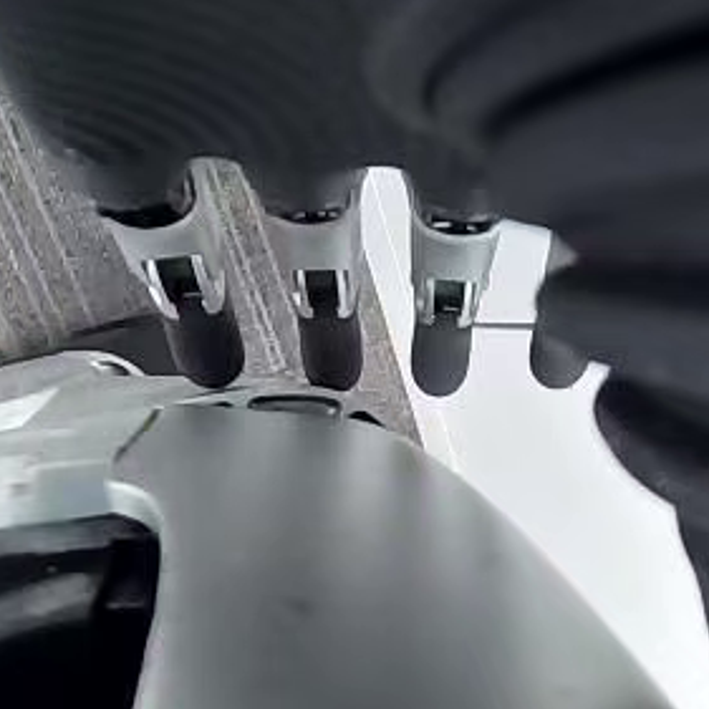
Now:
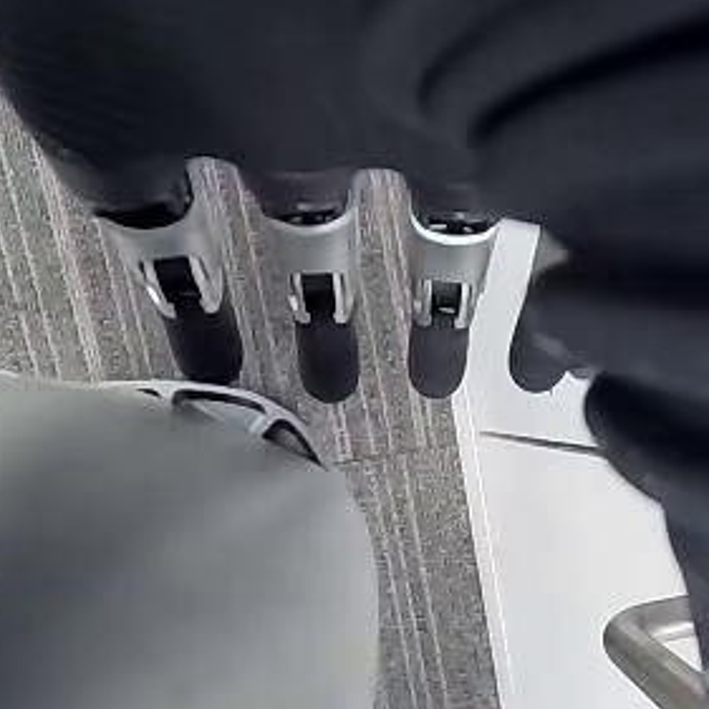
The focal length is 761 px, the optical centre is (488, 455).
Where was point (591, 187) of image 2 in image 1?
on the gripper
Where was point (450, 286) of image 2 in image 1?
on the gripper
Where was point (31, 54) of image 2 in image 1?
on the gripper
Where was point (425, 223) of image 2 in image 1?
on the gripper
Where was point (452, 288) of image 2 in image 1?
on the gripper
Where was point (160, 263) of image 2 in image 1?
on the gripper
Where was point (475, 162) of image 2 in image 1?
on the gripper
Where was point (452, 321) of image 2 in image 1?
on the gripper
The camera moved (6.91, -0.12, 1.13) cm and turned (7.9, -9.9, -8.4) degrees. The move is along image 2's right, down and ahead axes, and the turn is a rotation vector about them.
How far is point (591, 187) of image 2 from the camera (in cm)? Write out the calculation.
Match in image 1: it moves with the camera, so can't triangulate
Depth: about 4.9 cm
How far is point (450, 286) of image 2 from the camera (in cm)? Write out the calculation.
Match in image 1: it moves with the camera, so can't triangulate
Depth: about 16.2 cm
